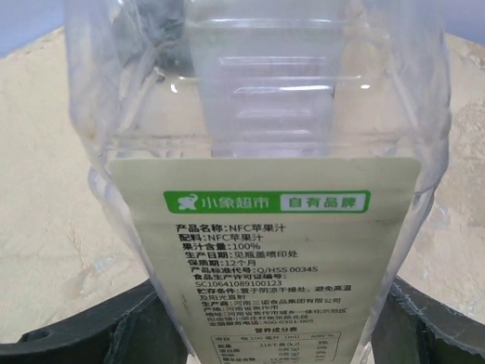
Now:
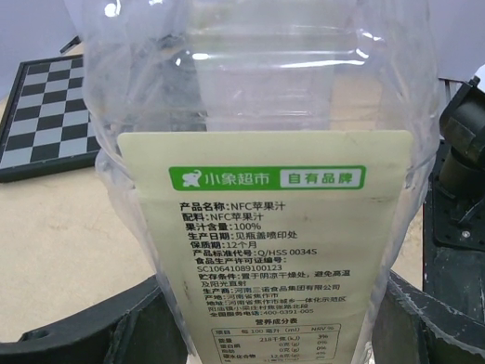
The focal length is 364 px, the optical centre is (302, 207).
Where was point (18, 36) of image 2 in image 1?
out of view
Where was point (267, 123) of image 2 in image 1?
moved
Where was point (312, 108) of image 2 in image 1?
moved
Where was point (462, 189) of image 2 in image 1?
out of view
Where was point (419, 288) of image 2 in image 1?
out of view
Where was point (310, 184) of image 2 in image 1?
moved
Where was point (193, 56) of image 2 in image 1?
moved
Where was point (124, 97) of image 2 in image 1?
moved
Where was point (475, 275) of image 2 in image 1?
out of view
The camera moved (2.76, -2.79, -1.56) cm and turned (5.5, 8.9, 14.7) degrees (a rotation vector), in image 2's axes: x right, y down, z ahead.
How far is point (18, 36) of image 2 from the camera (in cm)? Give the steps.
Match in image 1: out of view, so can't triangulate
Estimated depth ~ 65.0 cm
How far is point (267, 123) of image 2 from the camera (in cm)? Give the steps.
Match in image 1: it moved, so can't triangulate
Estimated depth ~ 6.8 cm
